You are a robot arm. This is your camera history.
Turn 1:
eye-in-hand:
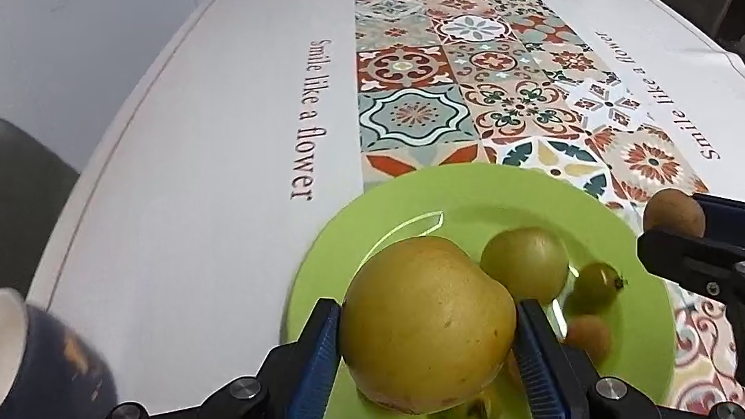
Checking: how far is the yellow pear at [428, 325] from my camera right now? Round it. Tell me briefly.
That's 0.10 metres.
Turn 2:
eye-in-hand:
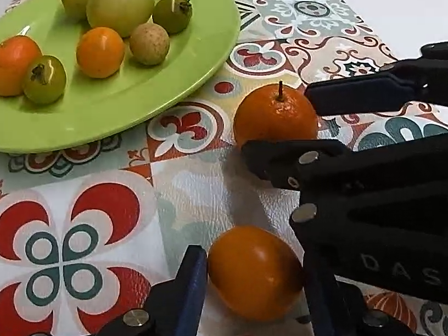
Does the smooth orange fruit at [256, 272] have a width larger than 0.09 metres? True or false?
False.
